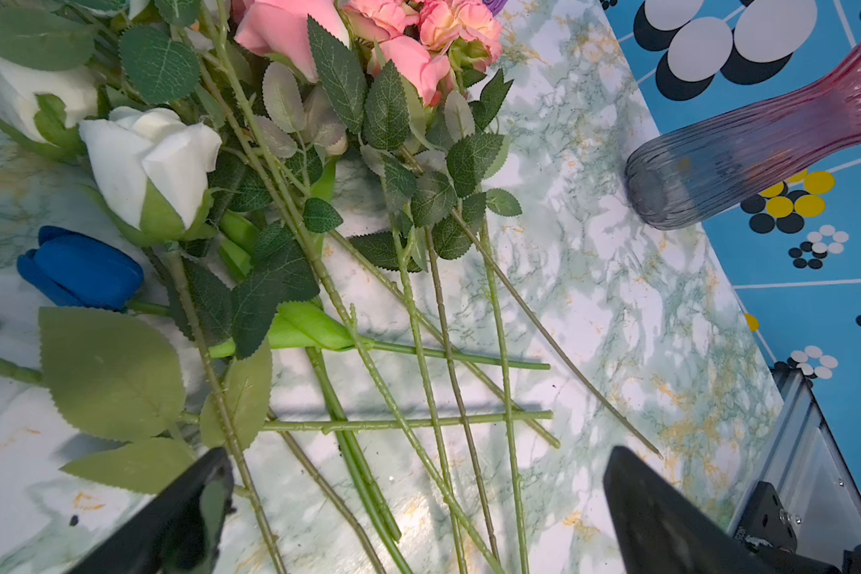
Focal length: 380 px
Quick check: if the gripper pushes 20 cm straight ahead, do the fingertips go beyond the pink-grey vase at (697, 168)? No.
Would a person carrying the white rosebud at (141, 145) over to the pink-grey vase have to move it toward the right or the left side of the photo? Right.
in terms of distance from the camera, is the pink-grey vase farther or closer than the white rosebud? Farther.
